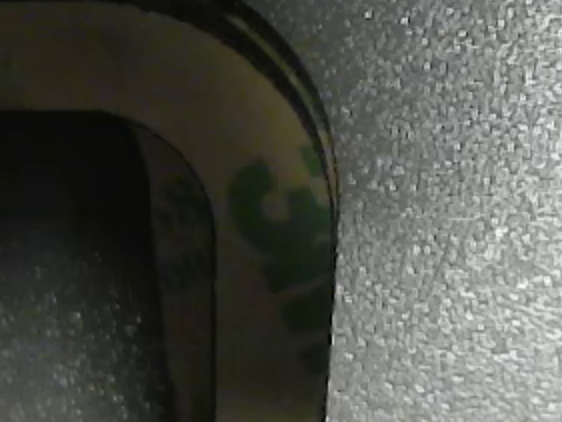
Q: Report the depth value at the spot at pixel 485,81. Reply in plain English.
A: 147 millimetres from the camera.
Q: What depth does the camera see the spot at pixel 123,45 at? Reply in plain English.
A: About 118 millimetres from the camera.
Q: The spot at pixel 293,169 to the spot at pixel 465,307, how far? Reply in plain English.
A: Looks like 44 millimetres.
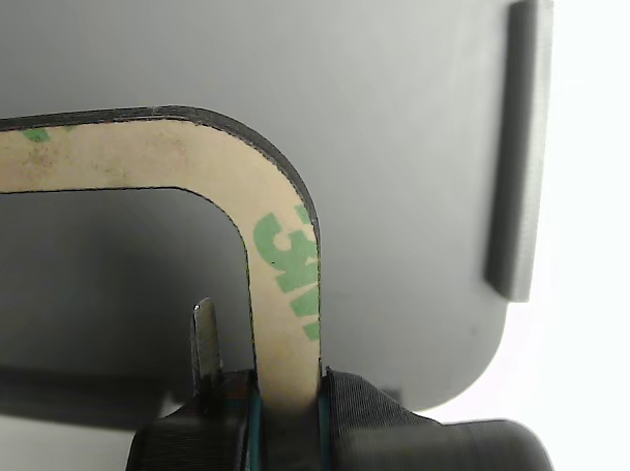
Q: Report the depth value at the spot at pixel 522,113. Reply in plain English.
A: 196 millimetres from the camera.
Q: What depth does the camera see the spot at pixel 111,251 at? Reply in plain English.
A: About 222 millimetres from the camera.
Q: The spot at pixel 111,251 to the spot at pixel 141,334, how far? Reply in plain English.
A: Looks like 29 millimetres.
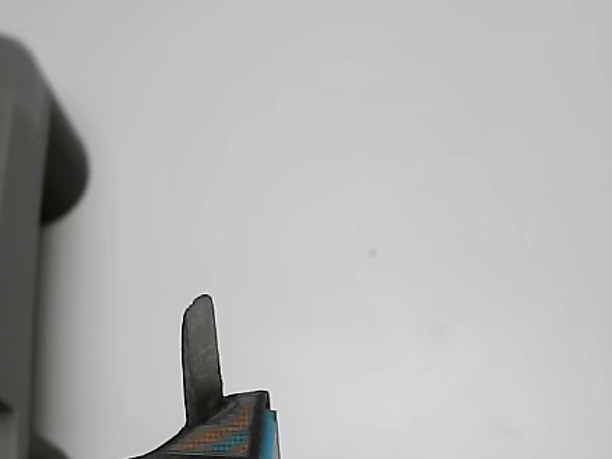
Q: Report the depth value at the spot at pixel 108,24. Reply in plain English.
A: 368 millimetres from the camera.
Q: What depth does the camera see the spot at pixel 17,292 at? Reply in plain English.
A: About 255 millimetres from the camera.
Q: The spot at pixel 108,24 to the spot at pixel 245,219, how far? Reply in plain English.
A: Looks like 108 millimetres.
